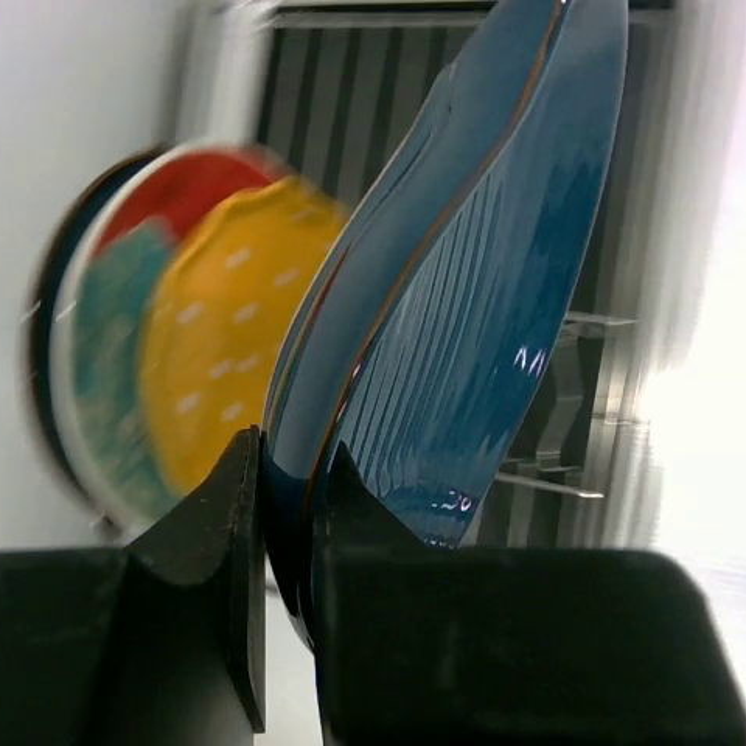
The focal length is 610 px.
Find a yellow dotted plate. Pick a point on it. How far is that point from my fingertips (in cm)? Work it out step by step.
Where the fingertips would meet: pixel (303, 449), depth ≈ 14.9 cm
Yellow dotted plate: pixel (226, 302), depth ≈ 32.6 cm
Ahead = object depth - fingertip depth = 32.6 - 14.9 = 17.7 cm
Right of the fingertips ≈ -4.9 cm
Down from the fingertips ≈ -5.7 cm
Distance = sqrt(ahead^2 + right^2 + down^2) = sqrt(17.7^2 + (-4.9)^2 + (-5.7)^2) = 19.2 cm
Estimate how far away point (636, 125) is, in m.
0.400
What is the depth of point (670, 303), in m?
0.416
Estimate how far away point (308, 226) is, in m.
0.365
